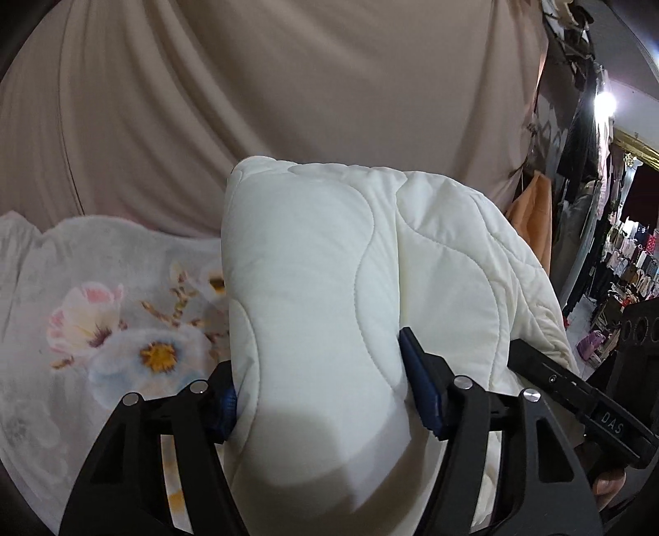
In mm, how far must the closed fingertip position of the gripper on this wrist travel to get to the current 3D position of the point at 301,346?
44

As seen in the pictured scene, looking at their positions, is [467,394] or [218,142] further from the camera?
[218,142]

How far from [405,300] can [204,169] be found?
47.7cm

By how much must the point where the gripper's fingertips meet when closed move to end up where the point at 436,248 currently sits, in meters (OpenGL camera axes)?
(0.064, 0.047, -0.010)

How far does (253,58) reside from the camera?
0.310 m

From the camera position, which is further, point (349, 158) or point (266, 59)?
point (349, 158)

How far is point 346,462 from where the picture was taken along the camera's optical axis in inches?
2.73

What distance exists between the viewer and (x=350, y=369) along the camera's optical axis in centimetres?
8.8

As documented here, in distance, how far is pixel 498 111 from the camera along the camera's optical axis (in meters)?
0.518

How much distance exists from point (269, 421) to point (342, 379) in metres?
0.030

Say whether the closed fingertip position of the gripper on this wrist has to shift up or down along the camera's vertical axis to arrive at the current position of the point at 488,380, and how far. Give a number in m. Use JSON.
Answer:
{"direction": "down", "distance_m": 0.024}

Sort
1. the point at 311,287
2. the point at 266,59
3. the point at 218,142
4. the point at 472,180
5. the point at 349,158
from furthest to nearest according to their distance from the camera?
the point at 472,180, the point at 349,158, the point at 218,142, the point at 266,59, the point at 311,287

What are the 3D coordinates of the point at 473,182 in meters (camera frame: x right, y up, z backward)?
(0.435, 0.261, -0.646)

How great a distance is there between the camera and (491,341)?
0.119m

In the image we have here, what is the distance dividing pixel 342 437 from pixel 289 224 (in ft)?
0.301

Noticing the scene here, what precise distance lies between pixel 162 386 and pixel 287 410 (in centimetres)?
33.5

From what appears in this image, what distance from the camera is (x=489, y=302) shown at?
12.8cm

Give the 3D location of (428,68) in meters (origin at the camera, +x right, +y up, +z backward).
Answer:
(0.223, 0.445, -0.402)

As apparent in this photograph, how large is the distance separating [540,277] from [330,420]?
0.547 ft

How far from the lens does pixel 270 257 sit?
107mm

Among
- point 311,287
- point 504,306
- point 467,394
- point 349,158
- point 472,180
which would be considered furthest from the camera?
point 472,180

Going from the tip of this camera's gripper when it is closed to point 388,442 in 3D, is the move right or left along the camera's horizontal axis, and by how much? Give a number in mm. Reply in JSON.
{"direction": "right", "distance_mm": 23}

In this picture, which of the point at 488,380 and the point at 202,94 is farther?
the point at 202,94

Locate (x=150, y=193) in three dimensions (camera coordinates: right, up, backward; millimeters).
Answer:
(-383, 162, -434)

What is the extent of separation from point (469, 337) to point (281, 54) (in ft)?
1.575

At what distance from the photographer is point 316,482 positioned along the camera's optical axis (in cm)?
6.4

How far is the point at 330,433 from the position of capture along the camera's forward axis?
74 mm
